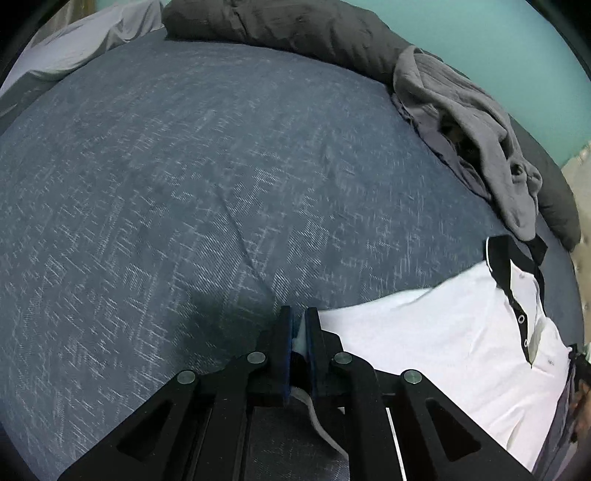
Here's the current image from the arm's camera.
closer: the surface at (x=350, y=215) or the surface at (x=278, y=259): surface at (x=278, y=259)
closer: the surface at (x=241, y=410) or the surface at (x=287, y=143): surface at (x=241, y=410)
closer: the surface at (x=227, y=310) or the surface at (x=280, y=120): surface at (x=227, y=310)
